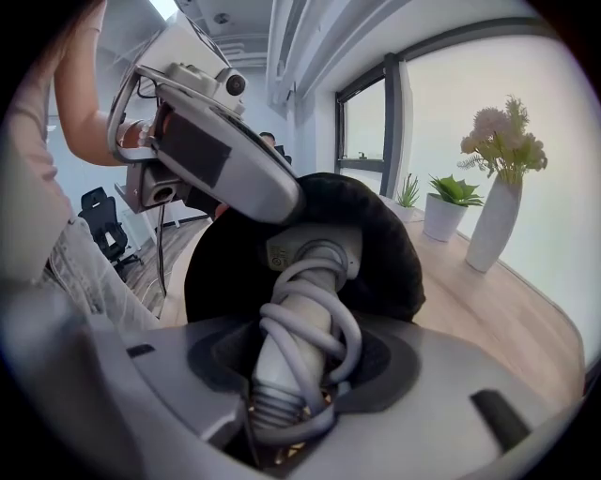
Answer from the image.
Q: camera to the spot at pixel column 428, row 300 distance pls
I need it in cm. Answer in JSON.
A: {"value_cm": 15}
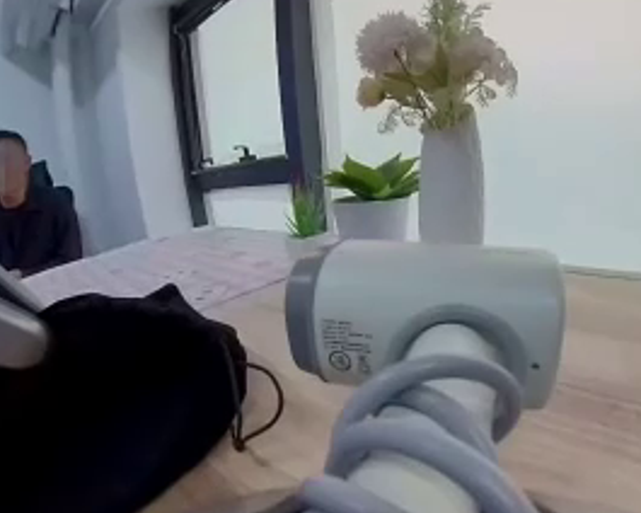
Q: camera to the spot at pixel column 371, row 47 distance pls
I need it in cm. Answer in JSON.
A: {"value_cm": 34}
